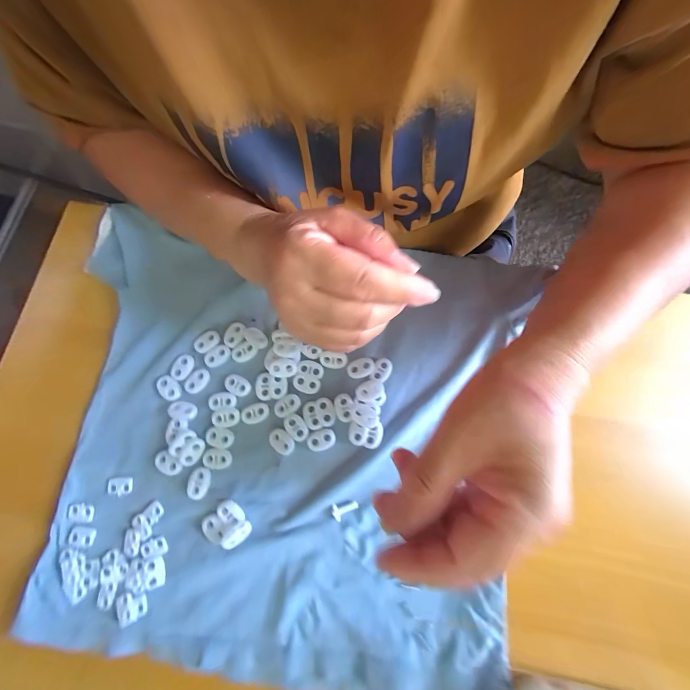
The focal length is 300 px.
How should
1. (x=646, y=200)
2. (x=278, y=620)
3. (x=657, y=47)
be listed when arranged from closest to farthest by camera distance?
1. (x=657, y=47)
2. (x=646, y=200)
3. (x=278, y=620)

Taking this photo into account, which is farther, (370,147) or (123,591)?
(123,591)

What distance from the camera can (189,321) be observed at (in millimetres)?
258

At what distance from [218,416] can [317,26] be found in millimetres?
249

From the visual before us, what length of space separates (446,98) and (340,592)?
32.1cm

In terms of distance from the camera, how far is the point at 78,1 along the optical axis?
150 mm

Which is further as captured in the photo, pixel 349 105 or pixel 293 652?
pixel 293 652

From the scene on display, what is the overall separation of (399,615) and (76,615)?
9.29 inches

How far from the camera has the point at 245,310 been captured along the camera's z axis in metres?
0.259

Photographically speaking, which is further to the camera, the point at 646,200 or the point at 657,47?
the point at 646,200

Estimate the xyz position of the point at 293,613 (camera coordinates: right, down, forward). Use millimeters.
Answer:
(-37, 192, 212)

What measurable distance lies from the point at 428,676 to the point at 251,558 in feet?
0.468

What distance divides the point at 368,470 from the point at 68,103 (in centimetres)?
34.0

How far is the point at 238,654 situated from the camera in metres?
0.206

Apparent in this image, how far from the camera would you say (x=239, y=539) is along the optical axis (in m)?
0.219

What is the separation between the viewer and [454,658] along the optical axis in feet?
0.664

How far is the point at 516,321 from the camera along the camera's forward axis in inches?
9.69

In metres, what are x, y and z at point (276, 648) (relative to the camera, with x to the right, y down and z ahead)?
(-0.048, 0.213, 0.208)

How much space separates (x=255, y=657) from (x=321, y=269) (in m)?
0.266

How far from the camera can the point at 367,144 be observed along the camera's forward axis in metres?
0.181

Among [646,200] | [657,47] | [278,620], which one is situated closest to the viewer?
[657,47]

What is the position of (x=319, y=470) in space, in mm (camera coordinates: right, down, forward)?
(-20, 97, 230)

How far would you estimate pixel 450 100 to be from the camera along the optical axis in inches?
6.24
